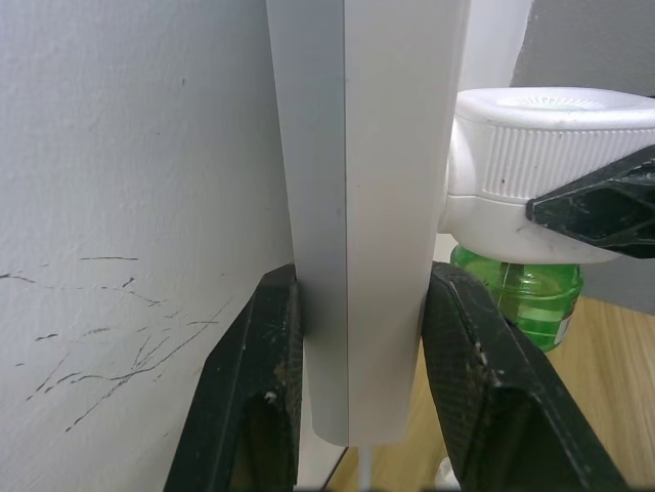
Query: Please tell me the depth of point (347,308) as seen from the camera.
Result: 0.083m.
Query: Please tell me the depth of point (361,398) as seen from the camera.
Result: 0.097m.
Query: Please tell me the depth of point (71,79) as seen from the camera.
Result: 0.086m.
Query: Please tell me the depth of point (81,237) as seen from the camera.
Result: 0.097m.
Query: Please tell me the depth of point (114,377) as seen from the camera.
Result: 0.115m.
Query: Please tell me the depth of point (436,56) as seen from the camera.
Result: 0.062m.
Query: Length of the straight line joining point (114,377) and point (436,56)?
Result: 0.116m.
